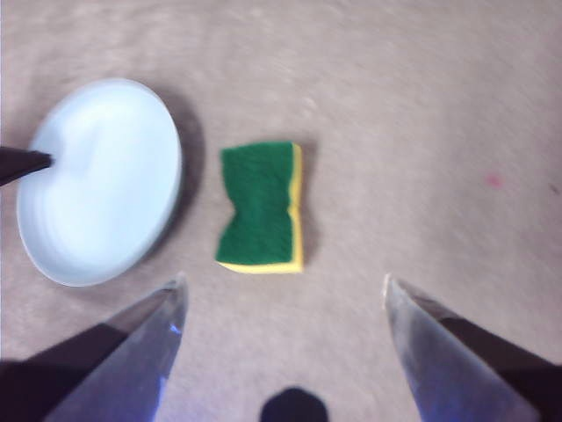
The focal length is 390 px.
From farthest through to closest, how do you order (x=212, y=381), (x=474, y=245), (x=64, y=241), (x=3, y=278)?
(x=3, y=278) → (x=64, y=241) → (x=212, y=381) → (x=474, y=245)

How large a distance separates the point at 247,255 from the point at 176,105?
0.195m

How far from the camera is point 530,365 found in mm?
63

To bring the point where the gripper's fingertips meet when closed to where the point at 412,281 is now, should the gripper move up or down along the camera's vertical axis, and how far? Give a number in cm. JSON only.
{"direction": "down", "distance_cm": 2.6}

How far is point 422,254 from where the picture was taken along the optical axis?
0.291 metres

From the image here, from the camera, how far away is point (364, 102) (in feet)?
1.097

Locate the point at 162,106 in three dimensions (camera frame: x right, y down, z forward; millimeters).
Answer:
(-119, -97, 375)

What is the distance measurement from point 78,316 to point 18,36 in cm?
39.7

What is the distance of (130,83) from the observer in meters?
0.399

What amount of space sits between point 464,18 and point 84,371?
36.1 centimetres

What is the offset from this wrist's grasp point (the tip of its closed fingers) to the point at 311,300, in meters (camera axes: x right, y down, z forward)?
(0.018, 0.045, 0.177)

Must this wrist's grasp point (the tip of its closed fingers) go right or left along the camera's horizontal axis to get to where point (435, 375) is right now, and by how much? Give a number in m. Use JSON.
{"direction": "right", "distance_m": 0.032}

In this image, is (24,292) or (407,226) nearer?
(407,226)

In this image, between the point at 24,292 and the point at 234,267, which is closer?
the point at 234,267

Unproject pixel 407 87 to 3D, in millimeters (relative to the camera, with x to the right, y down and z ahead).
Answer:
(97, -100, 325)

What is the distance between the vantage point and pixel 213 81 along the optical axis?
1.299ft

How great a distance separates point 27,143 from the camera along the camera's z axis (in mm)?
470

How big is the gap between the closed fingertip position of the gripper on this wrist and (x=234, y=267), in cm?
18.0

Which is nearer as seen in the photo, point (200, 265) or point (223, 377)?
point (223, 377)

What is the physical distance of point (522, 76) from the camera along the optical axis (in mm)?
295

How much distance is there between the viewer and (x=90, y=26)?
480 mm

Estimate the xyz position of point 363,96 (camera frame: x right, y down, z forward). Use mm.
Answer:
(64, -96, 336)

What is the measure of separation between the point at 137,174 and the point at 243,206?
142 millimetres

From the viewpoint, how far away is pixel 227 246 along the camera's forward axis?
309 millimetres

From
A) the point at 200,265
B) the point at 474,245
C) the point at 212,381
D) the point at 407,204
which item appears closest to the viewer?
the point at 474,245

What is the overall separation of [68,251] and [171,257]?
4.36 inches

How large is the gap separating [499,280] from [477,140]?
0.103 metres
